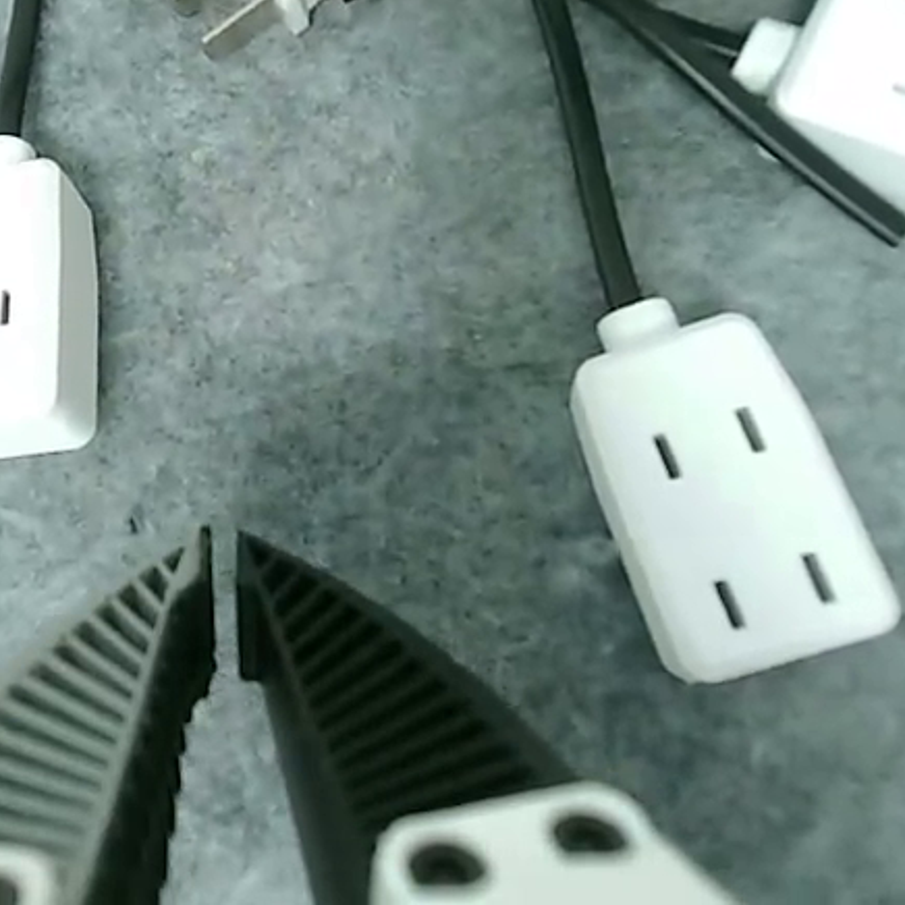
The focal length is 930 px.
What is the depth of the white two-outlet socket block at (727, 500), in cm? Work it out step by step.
True span ≈ 5.6 cm
Edges: (649, 300), (791, 661)
Span in pixels = √((791 - 649)² + (661 - 300)²) = 388 px
Distance from the camera = focal length × true span / span in pixels = 930 × 5.6 / 388 = 13.4 cm
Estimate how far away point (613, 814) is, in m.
0.074
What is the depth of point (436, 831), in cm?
7.1
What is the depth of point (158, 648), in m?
0.101
